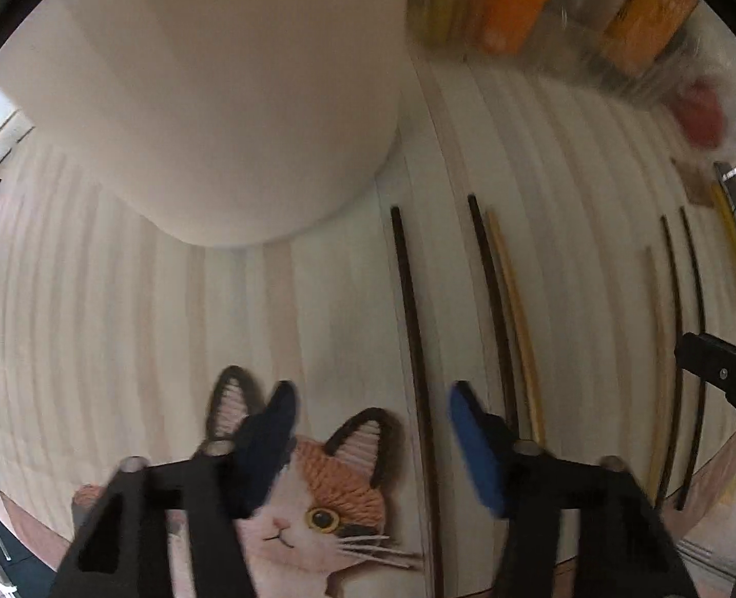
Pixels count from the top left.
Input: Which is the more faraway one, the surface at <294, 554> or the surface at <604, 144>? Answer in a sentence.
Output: Seen from the camera, of the surface at <294, 554> and the surface at <604, 144> the further one is the surface at <604, 144>.
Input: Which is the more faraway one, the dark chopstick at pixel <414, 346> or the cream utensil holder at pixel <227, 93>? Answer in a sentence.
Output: Seen from the camera, of the dark chopstick at pixel <414, 346> and the cream utensil holder at pixel <227, 93> the further one is the dark chopstick.
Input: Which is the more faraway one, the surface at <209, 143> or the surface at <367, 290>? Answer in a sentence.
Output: Seen from the camera, of the surface at <209, 143> and the surface at <367, 290> the further one is the surface at <367, 290>.
